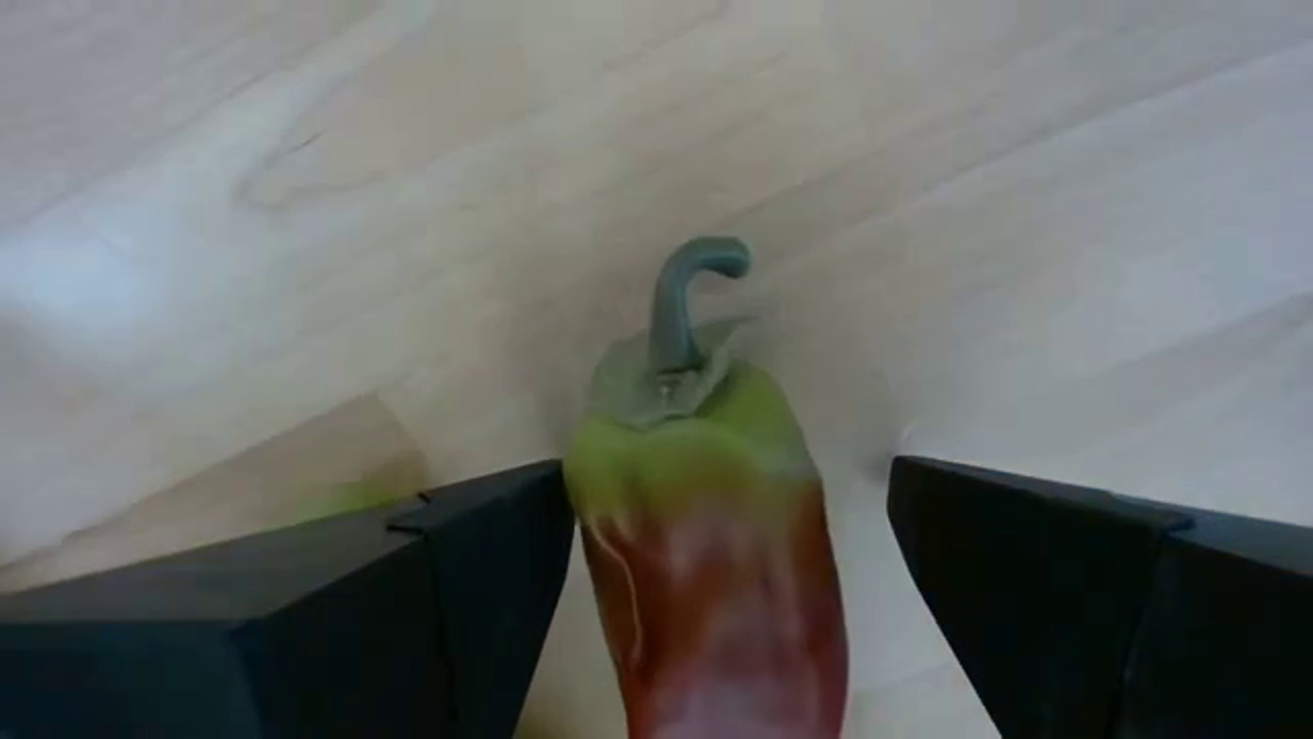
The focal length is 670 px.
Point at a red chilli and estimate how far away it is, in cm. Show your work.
Location: (708, 565)
Opposite edges: (582, 534), (819, 474)
Apparent size = sqrt((819 - 582)^2 + (534 - 474)^2) = 244 px
Actual size: about 3.1 cm
Depth = focal length * actual size / apparent size = 670 * 3.1 / 244 = 8.5 cm
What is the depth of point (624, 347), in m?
0.10
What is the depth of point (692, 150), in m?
0.10
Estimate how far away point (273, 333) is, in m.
0.11
